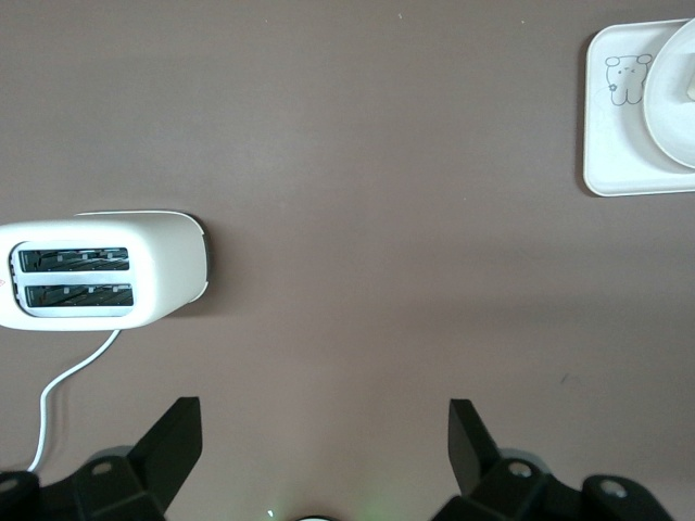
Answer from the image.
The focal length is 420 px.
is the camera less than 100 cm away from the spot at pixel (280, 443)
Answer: yes
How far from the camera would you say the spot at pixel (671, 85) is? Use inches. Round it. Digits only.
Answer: 22
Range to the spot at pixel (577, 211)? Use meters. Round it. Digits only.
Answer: 0.59
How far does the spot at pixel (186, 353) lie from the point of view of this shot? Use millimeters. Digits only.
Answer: 649
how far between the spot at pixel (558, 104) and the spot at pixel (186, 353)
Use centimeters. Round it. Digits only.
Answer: 65
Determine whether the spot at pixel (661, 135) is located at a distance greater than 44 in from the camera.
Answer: no
